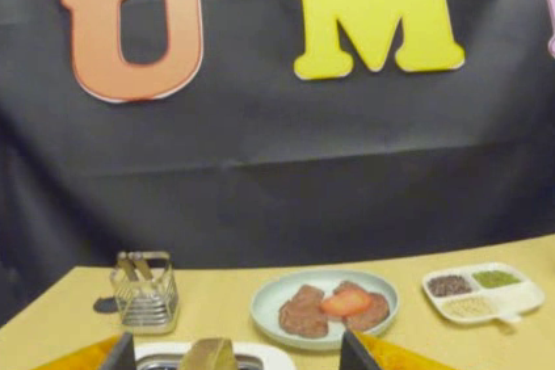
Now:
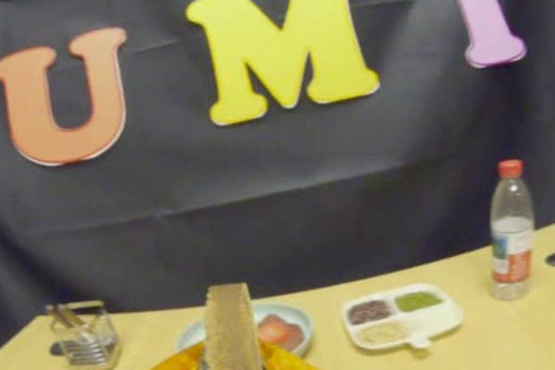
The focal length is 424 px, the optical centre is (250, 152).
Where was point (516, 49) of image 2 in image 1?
out of view
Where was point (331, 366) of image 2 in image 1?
[420, 337]
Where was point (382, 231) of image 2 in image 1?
[448, 208]
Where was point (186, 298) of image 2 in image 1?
[245, 258]
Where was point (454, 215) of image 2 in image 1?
[518, 201]
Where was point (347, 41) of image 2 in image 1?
[439, 13]
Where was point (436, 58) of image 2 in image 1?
[520, 44]
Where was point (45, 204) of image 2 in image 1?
[100, 142]
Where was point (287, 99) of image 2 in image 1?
[374, 61]
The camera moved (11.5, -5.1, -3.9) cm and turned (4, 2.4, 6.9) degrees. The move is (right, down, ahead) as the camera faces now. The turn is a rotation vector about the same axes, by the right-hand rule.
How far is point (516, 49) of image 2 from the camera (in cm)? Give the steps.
Match in image 1: out of view, so can't triangulate
Depth by eye ~ 81.5 cm
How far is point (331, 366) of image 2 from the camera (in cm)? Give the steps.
Match in image 1: (420, 337)
Lens distortion: too large to triangulate
Depth by eye ~ 46.9 cm
